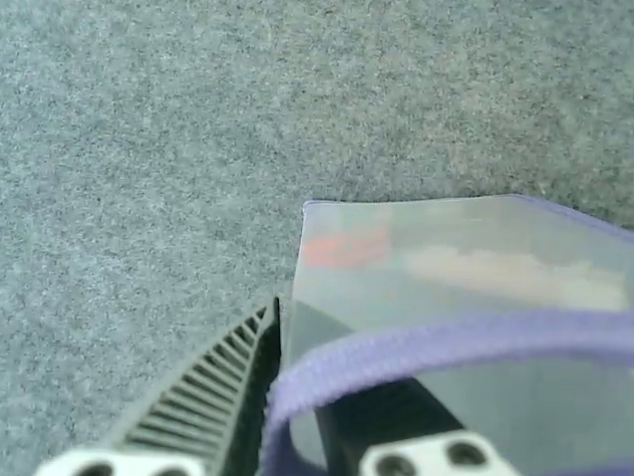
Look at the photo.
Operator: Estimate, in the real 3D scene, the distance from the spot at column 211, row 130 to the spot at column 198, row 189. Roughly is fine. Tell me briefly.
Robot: Straight line: 38 millimeters.
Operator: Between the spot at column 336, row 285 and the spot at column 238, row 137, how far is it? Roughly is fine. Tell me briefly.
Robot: Looks like 110 millimeters.
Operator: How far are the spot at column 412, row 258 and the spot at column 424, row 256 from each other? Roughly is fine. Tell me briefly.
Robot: My estimate is 7 millimeters.
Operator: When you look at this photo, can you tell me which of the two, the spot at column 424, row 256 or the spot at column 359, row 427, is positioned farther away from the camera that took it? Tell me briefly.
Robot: The more distant is the spot at column 424, row 256.
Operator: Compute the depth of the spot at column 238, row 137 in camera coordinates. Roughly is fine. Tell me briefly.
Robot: Roughly 280 millimeters.
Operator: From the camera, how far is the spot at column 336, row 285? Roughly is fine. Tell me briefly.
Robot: The spot at column 336, row 285 sits about 261 millimeters away.
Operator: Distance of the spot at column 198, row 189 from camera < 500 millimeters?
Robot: yes
